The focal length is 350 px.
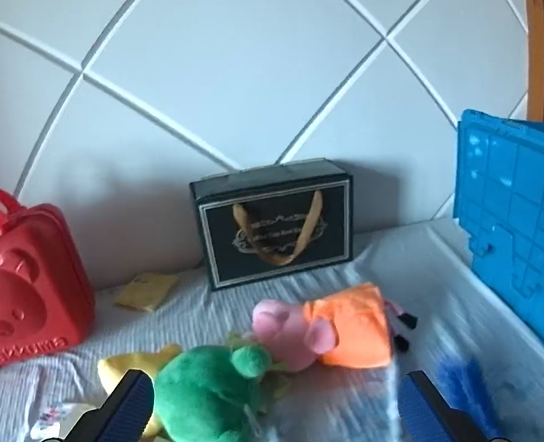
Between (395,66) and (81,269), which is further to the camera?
(395,66)

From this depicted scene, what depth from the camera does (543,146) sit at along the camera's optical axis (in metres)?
0.349

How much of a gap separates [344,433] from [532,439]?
0.800ft

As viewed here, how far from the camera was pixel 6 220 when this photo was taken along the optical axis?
1.374 ft

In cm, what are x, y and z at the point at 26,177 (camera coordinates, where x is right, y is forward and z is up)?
(-48.5, 57.7, 10.7)

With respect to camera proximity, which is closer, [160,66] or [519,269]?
[519,269]

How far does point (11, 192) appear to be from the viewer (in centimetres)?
57.5

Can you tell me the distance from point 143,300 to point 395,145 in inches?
24.64

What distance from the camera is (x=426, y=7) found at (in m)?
0.642

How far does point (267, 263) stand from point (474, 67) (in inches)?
27.79

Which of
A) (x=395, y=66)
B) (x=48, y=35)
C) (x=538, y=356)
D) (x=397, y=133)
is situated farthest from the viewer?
(x=397, y=133)

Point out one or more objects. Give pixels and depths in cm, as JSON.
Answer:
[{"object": "green plush frog", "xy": [209, 404], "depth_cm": 31.1}, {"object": "yellow packet", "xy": [146, 284], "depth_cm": 66.4}, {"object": "orange dress", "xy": [358, 329], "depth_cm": 41.3}, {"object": "red bear-face case", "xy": [3, 287], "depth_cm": 40.5}]

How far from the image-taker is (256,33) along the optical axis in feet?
1.967

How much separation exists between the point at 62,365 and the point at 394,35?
0.900m

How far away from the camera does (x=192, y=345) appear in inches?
20.06

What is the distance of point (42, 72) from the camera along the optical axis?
0.515 metres

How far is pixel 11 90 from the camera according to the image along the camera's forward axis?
0.505m

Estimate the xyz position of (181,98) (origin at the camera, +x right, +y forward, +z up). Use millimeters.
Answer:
(-166, 614, 230)
